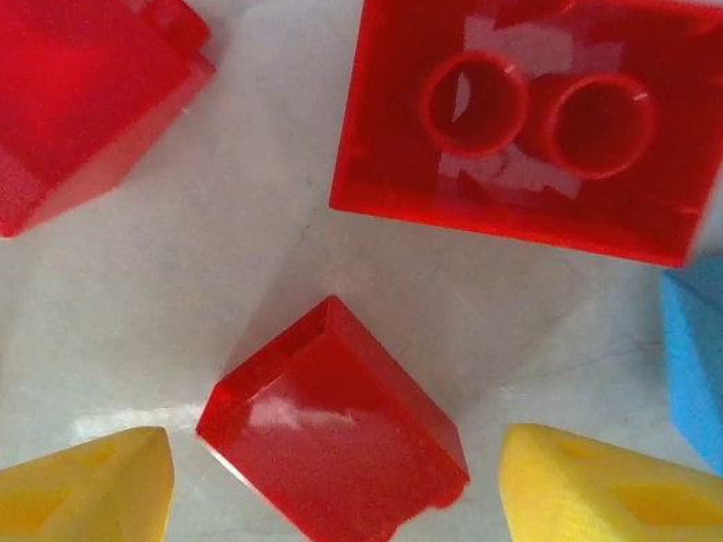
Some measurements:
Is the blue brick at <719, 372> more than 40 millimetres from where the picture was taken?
yep
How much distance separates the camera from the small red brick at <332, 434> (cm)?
I'd say 9.3 centimetres.
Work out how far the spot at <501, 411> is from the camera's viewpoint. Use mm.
Around 109 millimetres.
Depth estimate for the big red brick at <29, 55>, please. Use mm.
It's roughly 63 millimetres from the lens.
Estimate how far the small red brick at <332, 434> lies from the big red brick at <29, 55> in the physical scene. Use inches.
roughly 2.8 inches
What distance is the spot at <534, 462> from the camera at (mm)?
82 millimetres.
